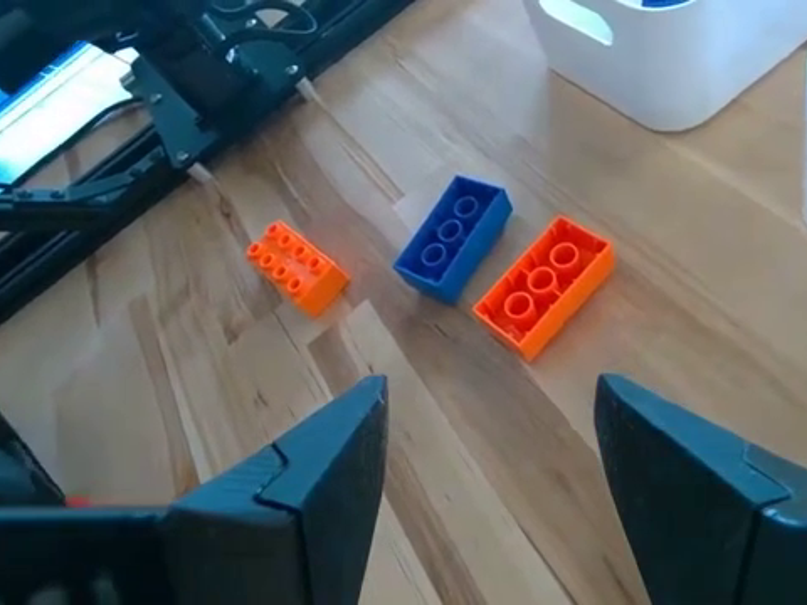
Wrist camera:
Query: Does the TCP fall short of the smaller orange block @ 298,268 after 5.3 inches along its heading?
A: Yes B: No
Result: A: Yes
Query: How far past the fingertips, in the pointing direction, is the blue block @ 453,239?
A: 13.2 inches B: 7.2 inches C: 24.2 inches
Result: B: 7.2 inches
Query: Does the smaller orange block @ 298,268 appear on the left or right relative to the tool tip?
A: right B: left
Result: B: left
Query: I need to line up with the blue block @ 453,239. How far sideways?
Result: Left: 0.3 inches.
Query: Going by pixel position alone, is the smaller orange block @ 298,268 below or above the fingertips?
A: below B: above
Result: B: above
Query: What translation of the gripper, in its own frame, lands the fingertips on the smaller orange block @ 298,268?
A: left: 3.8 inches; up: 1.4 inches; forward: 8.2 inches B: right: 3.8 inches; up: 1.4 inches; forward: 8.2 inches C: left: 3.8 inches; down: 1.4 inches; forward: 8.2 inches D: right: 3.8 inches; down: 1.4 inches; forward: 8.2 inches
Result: C: left: 3.8 inches; down: 1.4 inches; forward: 8.2 inches
